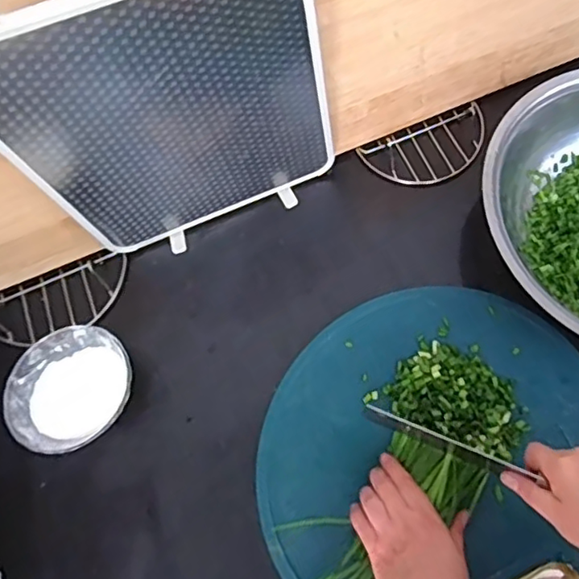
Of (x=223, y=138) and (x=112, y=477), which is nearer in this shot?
(x=223, y=138)

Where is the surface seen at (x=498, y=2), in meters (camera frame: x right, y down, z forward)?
(0.244, -0.335, 0.608)

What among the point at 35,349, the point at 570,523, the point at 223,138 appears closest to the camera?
the point at 570,523

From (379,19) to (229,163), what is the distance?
0.752ft

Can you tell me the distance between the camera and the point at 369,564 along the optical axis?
1.806ft

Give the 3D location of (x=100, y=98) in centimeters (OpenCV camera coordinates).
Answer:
(-15.6, -16.2, 48.9)

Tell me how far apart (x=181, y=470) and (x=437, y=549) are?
0.283 metres

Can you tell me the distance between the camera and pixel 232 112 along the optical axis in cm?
56.1

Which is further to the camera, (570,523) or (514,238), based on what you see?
(514,238)

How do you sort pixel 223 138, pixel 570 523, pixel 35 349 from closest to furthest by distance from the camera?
pixel 570 523 < pixel 223 138 < pixel 35 349

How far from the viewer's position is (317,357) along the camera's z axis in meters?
0.646

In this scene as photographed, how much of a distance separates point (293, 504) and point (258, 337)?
177mm

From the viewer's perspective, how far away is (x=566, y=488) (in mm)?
456

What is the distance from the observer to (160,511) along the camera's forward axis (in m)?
0.660

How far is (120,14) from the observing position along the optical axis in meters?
0.416

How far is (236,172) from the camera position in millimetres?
671

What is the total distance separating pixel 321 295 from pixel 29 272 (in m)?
0.335

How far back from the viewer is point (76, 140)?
524 mm

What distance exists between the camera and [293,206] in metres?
0.729

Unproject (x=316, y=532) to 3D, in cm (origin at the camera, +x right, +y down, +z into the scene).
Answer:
(3.2, 22.6, 59.9)

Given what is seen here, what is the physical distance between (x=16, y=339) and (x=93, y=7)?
0.436 metres

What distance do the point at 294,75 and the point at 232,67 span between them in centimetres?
6.7

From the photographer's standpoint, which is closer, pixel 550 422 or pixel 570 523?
pixel 570 523
